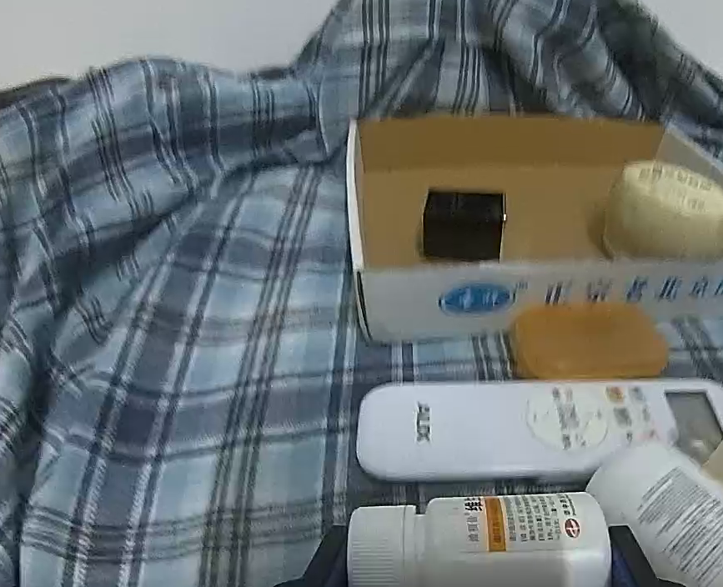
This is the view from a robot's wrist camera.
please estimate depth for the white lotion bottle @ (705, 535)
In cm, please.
9 cm.
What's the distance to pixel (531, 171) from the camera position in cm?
35 cm.
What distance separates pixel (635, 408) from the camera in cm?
16 cm.
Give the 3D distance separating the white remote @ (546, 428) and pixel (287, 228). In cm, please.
19 cm.
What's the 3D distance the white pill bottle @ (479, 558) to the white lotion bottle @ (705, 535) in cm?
6 cm.
